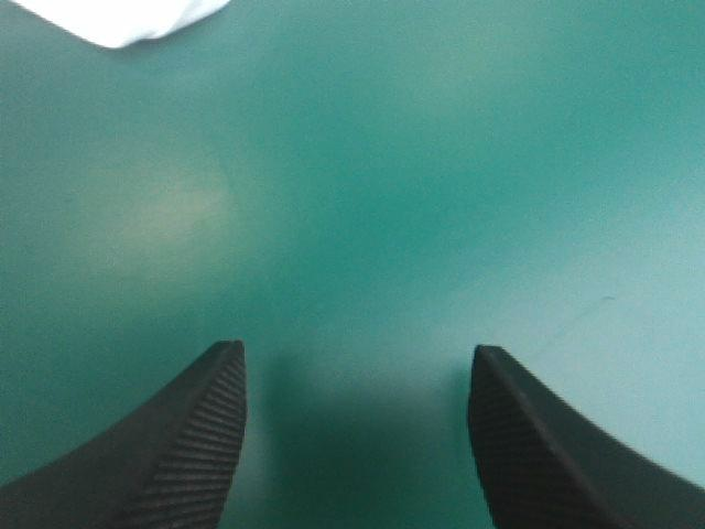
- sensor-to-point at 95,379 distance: 0.15 m.
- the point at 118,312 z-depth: 0.16 m.
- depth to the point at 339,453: 0.14 m.
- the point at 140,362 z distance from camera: 0.15 m.
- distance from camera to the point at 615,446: 0.08 m.
